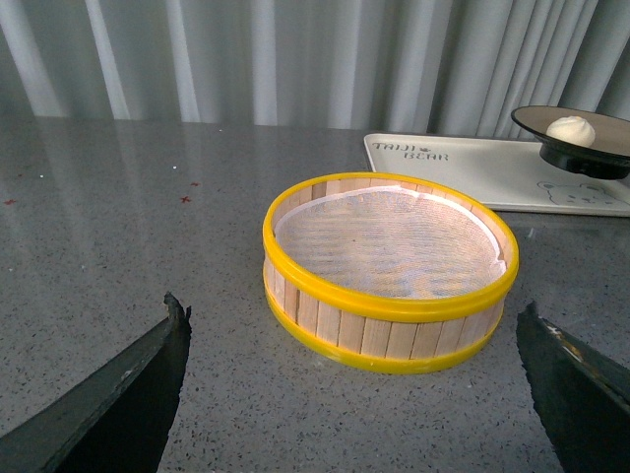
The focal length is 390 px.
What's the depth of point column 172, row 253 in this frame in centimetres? 40.3
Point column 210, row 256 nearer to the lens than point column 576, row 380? no
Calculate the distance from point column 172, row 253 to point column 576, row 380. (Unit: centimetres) 38.0
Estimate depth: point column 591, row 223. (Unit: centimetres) 51.0
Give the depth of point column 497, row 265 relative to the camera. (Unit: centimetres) 33.6
